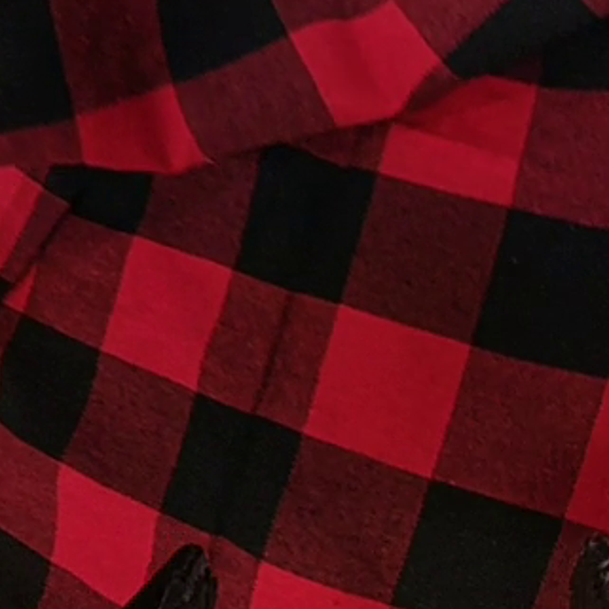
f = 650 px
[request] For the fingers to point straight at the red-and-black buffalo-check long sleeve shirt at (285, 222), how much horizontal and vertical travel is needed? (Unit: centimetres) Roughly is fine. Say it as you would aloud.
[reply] three centimetres to the left, one centimetre up
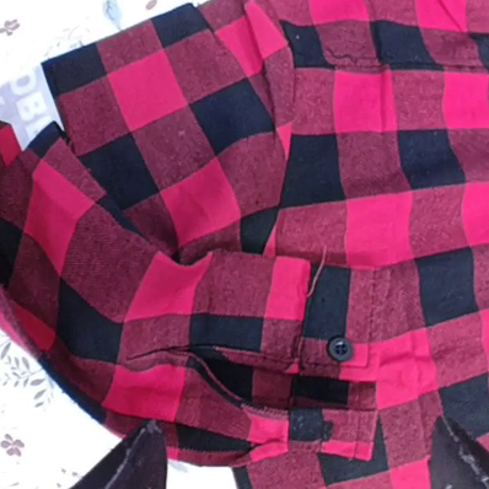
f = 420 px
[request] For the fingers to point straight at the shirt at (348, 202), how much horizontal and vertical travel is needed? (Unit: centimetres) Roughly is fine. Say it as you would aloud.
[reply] three centimetres to the right, one centimetre up
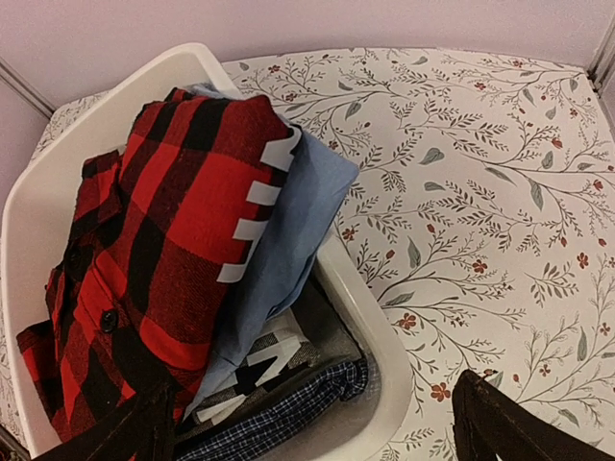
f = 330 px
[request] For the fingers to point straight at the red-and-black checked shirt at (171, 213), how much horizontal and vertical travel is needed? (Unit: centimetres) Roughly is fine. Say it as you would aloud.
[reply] six centimetres to the left, four centimetres up
